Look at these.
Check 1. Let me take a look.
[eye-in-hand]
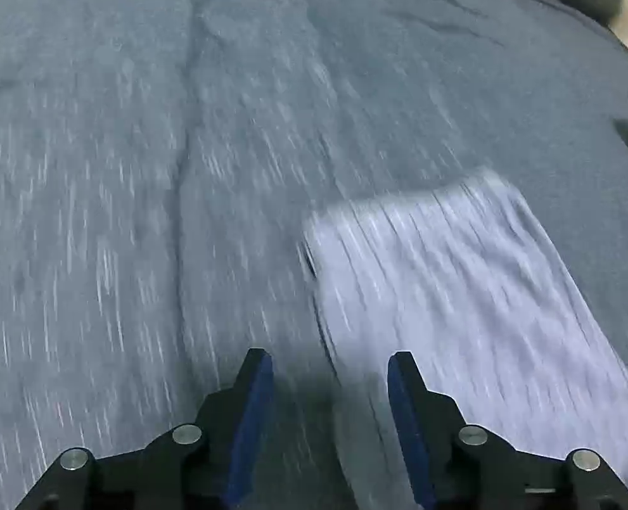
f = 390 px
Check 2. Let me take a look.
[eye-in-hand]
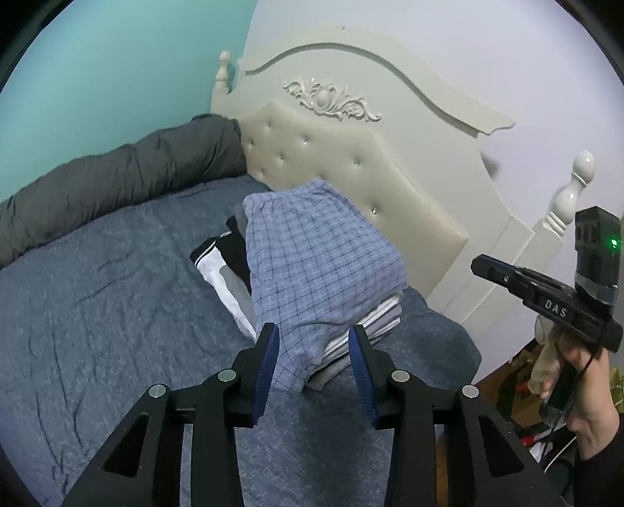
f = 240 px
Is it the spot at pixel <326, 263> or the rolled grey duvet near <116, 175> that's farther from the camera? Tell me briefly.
It would be the rolled grey duvet near <116, 175>.
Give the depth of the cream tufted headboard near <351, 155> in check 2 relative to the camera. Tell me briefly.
The camera is 58.1 cm from the cream tufted headboard near <351, 155> in check 2.
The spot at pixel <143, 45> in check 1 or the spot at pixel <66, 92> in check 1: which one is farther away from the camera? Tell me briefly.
The spot at pixel <143, 45> in check 1, by depth.
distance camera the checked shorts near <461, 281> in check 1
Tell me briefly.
Close to 20.9 cm.
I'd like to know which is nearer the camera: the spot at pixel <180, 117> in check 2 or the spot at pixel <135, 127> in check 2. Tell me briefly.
The spot at pixel <135, 127> in check 2, I think.
